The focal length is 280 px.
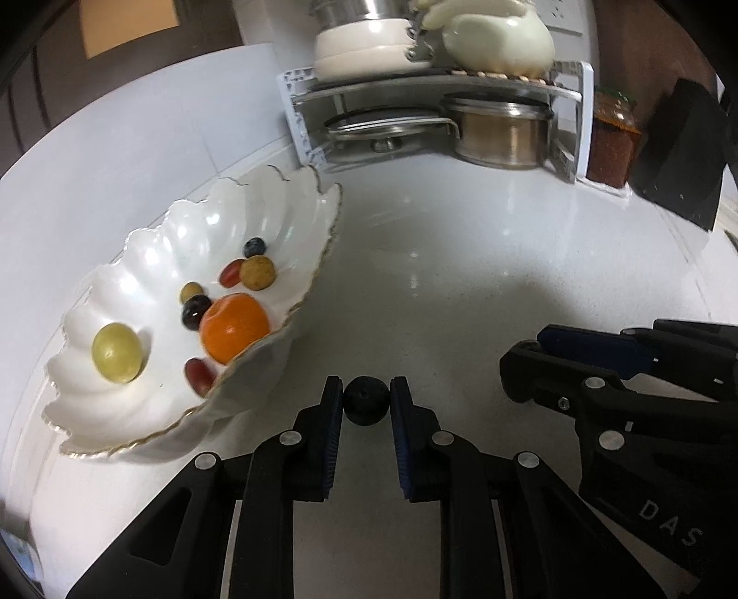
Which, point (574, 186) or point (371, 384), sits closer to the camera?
point (371, 384)

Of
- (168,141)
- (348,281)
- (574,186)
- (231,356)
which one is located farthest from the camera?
(574,186)

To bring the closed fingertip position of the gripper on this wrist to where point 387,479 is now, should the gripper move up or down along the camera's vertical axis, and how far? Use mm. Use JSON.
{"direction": "down", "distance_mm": 44}

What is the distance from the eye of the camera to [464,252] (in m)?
0.212

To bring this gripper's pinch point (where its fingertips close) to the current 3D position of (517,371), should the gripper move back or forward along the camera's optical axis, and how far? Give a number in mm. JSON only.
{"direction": "back", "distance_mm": 26}

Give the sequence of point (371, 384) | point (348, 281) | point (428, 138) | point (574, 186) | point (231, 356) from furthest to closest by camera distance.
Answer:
point (428, 138) → point (574, 186) → point (348, 281) → point (231, 356) → point (371, 384)

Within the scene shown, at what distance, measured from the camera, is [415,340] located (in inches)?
6.58

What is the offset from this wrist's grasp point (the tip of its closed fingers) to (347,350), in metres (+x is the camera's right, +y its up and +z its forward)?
(-0.012, 0.012, 0.040)

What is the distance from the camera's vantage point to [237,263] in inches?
8.39

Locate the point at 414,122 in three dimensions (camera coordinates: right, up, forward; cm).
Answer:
(6.2, 24.5, 30.3)

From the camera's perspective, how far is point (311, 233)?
0.195 meters

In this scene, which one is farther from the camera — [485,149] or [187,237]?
[485,149]

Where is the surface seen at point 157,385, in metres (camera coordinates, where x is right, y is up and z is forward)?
(-0.157, -0.054, 0.166)

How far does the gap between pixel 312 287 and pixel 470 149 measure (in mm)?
333

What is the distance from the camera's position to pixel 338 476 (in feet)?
0.398

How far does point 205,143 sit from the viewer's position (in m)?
0.287

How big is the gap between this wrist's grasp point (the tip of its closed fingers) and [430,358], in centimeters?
4.6

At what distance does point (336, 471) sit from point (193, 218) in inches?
11.10

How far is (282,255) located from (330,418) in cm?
16.3

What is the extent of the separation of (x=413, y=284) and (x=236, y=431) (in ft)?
0.497

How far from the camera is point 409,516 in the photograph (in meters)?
0.103

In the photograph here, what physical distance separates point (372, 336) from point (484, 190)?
22.3 cm

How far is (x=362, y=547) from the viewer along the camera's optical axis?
95 mm

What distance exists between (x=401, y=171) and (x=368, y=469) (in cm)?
34.8

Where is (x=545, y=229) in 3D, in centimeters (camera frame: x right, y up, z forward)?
(16.6, 7.7, 21.7)

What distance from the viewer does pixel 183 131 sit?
25.0 cm

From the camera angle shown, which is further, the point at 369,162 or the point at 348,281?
the point at 369,162
